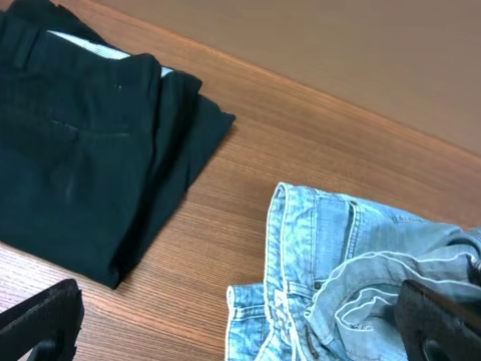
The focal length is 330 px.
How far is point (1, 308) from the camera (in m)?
0.287
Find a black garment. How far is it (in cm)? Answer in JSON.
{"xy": [71, 140], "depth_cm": 33.3}
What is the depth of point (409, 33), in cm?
38.7
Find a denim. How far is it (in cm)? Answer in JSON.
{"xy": [349, 245], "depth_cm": 36.0}
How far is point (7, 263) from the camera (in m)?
0.302
